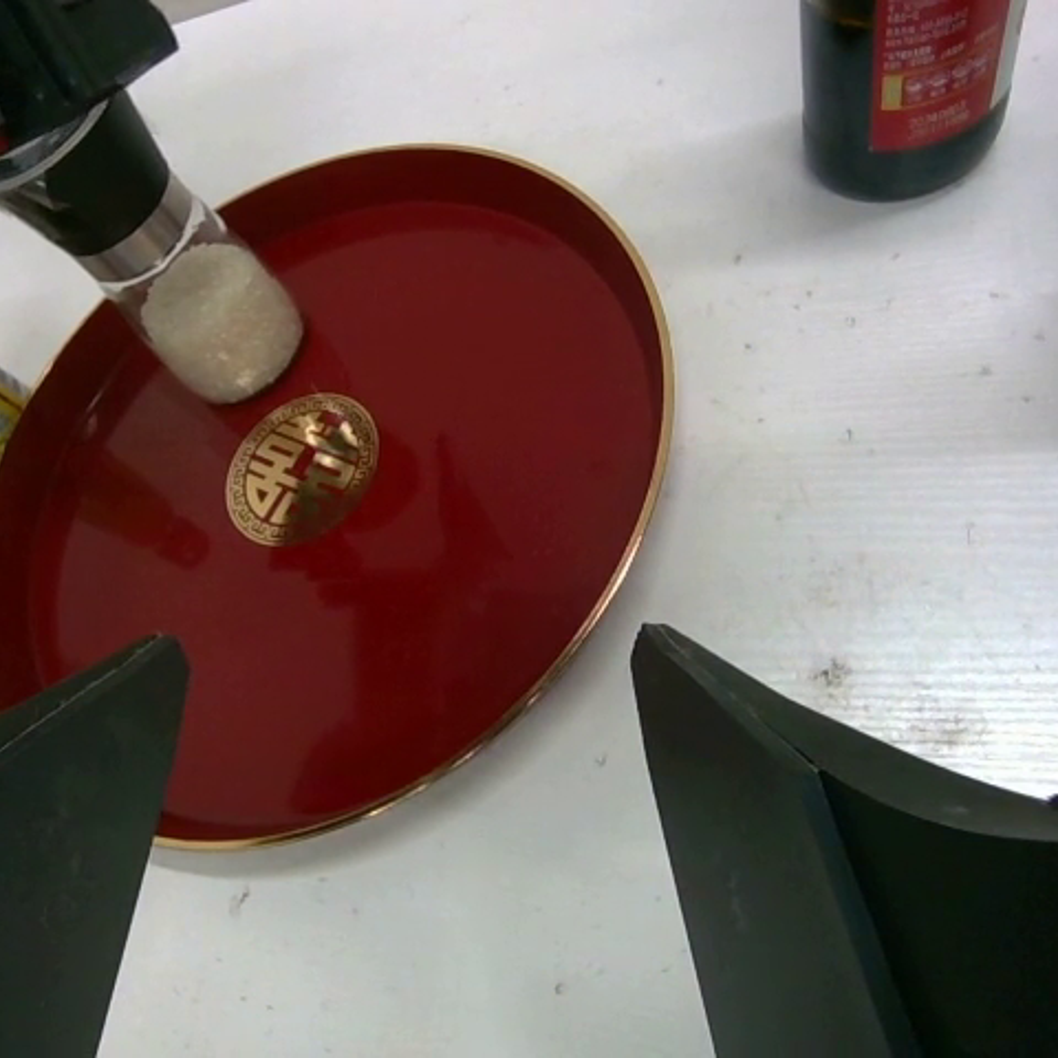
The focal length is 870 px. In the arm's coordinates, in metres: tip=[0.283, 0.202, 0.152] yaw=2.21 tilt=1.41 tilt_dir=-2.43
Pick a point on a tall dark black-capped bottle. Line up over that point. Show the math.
Tall dark black-capped bottle: at (904, 76)
Going straight down, the gripper lands at: (596, 810)
Offset right in the image: about 0.130 m
Offset up in the image: about 0.194 m
Image right, in the arm's axes = (cos(yaw), sin(yaw)) = (cos(2.21), sin(2.21)) = (-0.597, 0.803)
Image up, in the arm's axes = (-sin(yaw), cos(yaw)) = (-0.803, -0.597)
Move = offset right * image right + offset up * image up = 0.130 * (-0.597, 0.803) + 0.194 * (-0.803, -0.597) = (-0.233, -0.011) m
New position = tip + move = (0.283, 0.202) + (-0.233, -0.011) = (0.050, 0.191) m
Distance to move = sqrt((-0.233)^2 + (-0.011)^2) = 0.233 m
Already lined up (within 0.02 m)? 0.233 >= 0.02, so no
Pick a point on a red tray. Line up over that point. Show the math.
Red tray: at (479, 384)
Going straight down, the gripper lands at: (596, 810)
Offset right in the image: about -0.026 m
Offset up in the image: about 0.160 m
Image right, in the arm's axes = (cos(yaw), sin(yaw)) = (cos(2.21), sin(2.21)) = (-0.597, 0.803)
Image up, in the arm's axes = (-sin(yaw), cos(yaw)) = (-0.803, -0.597)
Move = offset right * image right + offset up * image up = -0.026 * (-0.597, 0.803) + 0.160 * (-0.803, -0.597) = (-0.113, -0.116) m
New position = tip + move = (0.283, 0.202) + (-0.113, -0.116) = (0.170, 0.086) m
Distance to move = sqrt((-0.113)^2 + (-0.116)^2) = 0.162 m
Already lined up (within 0.02 m)? 0.162 >= 0.02, so no
